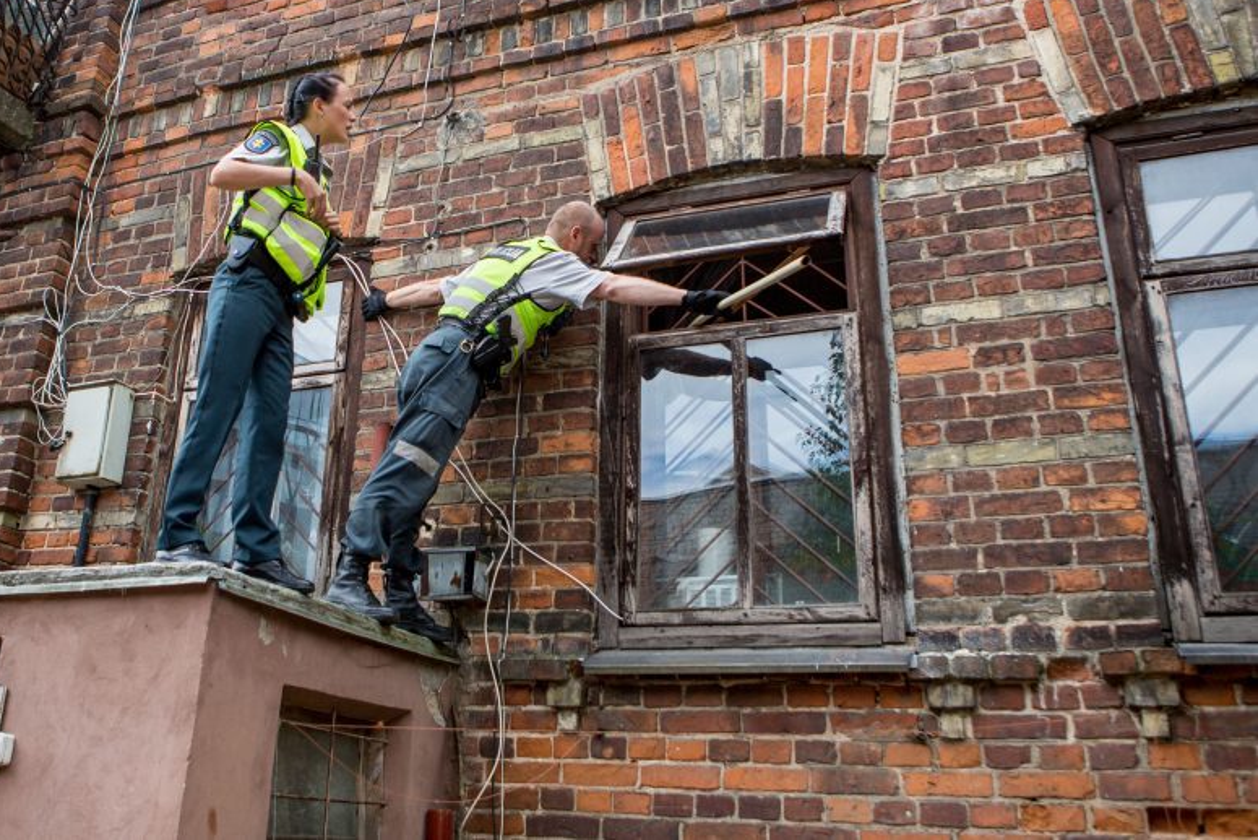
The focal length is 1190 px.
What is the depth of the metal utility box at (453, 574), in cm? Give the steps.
Opposite edges: (422, 575), (488, 575)
Physical span: about 25.9 cm
Span in the image = 488 - 422 = 66 px
Depth = focal length * physical span / span in the image = 1190 * 25.9 / 66 = 467.0 cm
